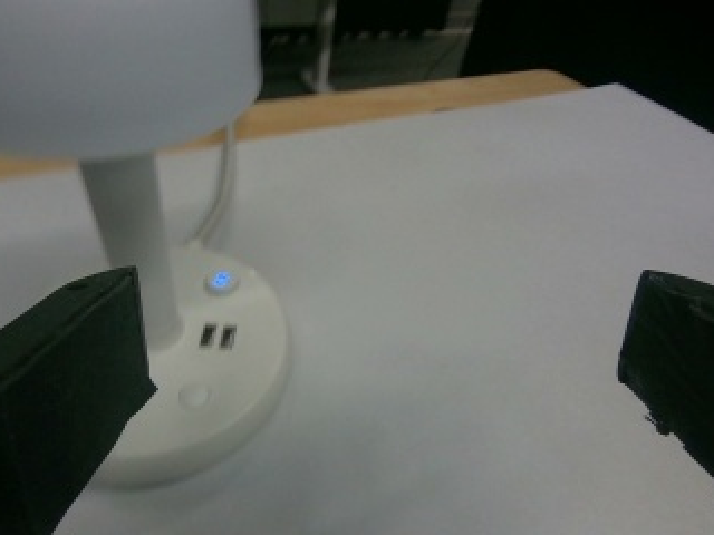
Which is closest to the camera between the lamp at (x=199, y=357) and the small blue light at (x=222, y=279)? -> the lamp
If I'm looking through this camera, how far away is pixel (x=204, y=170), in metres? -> 0.35 metres
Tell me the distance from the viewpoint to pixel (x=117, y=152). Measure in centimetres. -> 11 centimetres
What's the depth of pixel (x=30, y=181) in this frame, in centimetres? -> 31 centimetres
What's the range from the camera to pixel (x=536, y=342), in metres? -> 0.28 metres
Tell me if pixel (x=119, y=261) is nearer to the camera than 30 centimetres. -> yes
